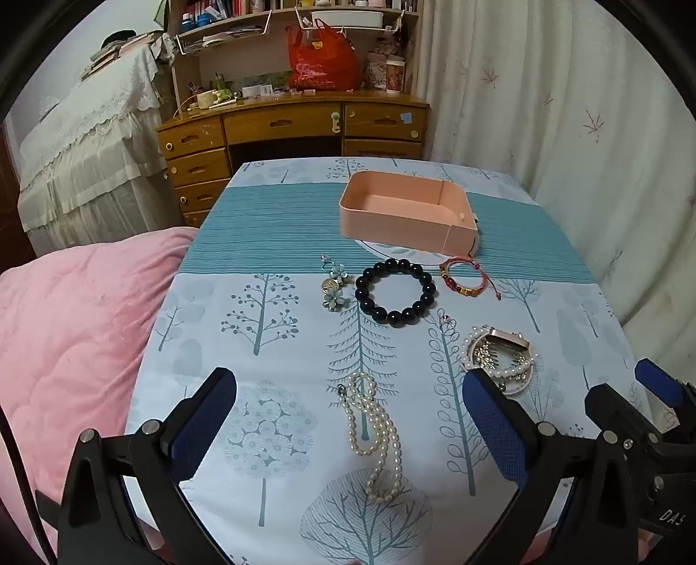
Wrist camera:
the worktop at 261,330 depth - 10.2 in
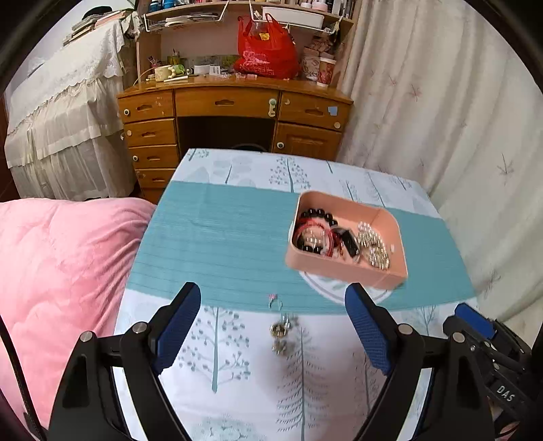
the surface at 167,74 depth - 29.2 in
